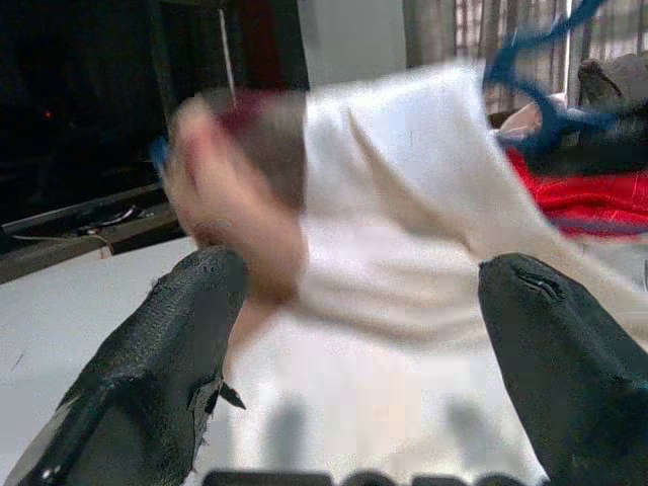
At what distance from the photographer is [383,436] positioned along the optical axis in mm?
204

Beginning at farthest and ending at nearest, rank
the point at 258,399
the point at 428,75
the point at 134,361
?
the point at 258,399 → the point at 428,75 → the point at 134,361

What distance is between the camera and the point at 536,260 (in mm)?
88

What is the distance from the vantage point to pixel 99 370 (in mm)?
59

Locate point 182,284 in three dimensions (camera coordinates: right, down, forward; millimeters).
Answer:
(-26, 9, 77)

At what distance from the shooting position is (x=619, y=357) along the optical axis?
61mm

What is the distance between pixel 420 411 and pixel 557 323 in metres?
0.165

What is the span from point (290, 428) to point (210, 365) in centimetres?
16.0

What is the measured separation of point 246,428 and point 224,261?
16.9cm

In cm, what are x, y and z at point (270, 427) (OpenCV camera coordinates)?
(-2.9, 10.4, 22.4)

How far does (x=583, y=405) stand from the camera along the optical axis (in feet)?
0.211

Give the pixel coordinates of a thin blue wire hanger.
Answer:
[549,112]

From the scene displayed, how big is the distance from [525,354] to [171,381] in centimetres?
6.6

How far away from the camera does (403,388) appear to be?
235 millimetres

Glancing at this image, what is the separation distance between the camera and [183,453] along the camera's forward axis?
0.071 meters

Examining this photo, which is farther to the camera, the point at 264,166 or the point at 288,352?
the point at 288,352

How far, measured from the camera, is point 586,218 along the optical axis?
37.1 cm

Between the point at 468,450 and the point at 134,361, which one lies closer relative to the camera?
the point at 134,361
